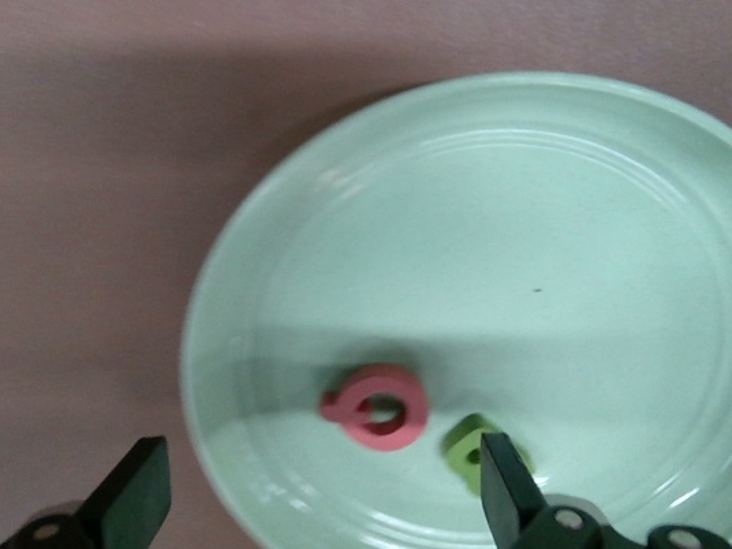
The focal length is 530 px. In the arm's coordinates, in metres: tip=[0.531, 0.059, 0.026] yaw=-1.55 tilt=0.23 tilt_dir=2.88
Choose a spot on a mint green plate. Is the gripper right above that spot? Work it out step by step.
Mint green plate: pixel (575, 221)
Spot straight below the gripper: (331, 402)
Error right in the image ≈ 0.076 m
Error up in the image ≈ 0.064 m
Image right, in the arm's axes = (cos(yaw), sin(yaw)) = (cos(-1.55), sin(-1.55)) = (0.021, -1.000)
Image up, in the arm's axes = (-sin(yaw), cos(yaw)) = (1.000, 0.021)
Move = error right · image right + error up · image up = 0.076 · (0.021, -1.000) + 0.064 · (1.000, 0.021) = (0.066, -0.075) m
New position = tip + move = (0.531, 0.059) + (0.066, -0.075) = (0.597, -0.016) m
Distance to move = √(0.066² + (-0.075)²) = 0.100 m
Lined up (within 0.02 m)? 0.100 ≥ 0.02, so no
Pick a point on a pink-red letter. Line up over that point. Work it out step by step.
Pink-red letter: pixel (376, 406)
Spot straight below the gripper: (331, 402)
Error right in the image ≈ 0.015 m
Error up in the image ≈ -0.004 m
Image right, in the arm's axes = (cos(yaw), sin(yaw)) = (cos(-1.55), sin(-1.55)) = (0.021, -1.000)
Image up, in the arm's axes = (-sin(yaw), cos(yaw)) = (1.000, 0.021)
Move = error right · image right + error up · image up = 0.015 · (0.021, -1.000) + (-0.004) · (1.000, 0.021) = (-0.004, -0.015) m
New position = tip + move = (0.531, 0.059) + (-0.004, -0.015) = (0.527, 0.044) m
Distance to move = √((-0.004)² + (-0.015)²) = 0.016 m
Already lined up (within 0.02 m)? 0.016 < 0.02, so yes
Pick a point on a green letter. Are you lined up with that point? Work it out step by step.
Green letter: pixel (469, 440)
Spot straight below the gripper: (331, 402)
Error right in the image ≈ 0.048 m
Error up in the image ≈ -0.015 m
Image right, in the arm's axes = (cos(yaw), sin(yaw)) = (cos(-1.55), sin(-1.55)) = (0.021, -1.000)
Image up, in the arm's axes = (-sin(yaw), cos(yaw)) = (1.000, 0.021)
Move = error right · image right + error up · image up = 0.048 · (0.021, -1.000) + (-0.015) · (1.000, 0.021) = (-0.014, -0.048) m
New position = tip + move = (0.531, 0.059) + (-0.014, -0.048) = (0.517, 0.011) m
Distance to move = √((-0.014)² + (-0.048)²) = 0.050 m
Lined up (within 0.02 m)? 0.050 ≥ 0.02, so no
